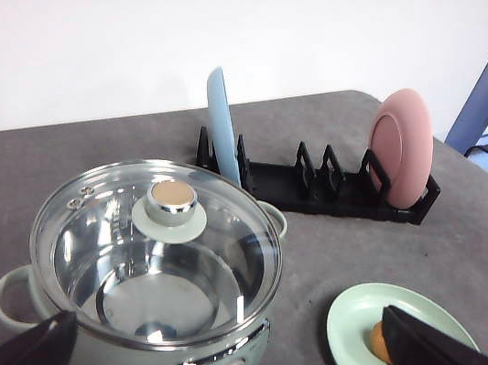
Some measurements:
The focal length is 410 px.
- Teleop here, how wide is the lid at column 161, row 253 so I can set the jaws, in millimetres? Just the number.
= 237
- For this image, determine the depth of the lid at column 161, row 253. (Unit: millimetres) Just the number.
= 517
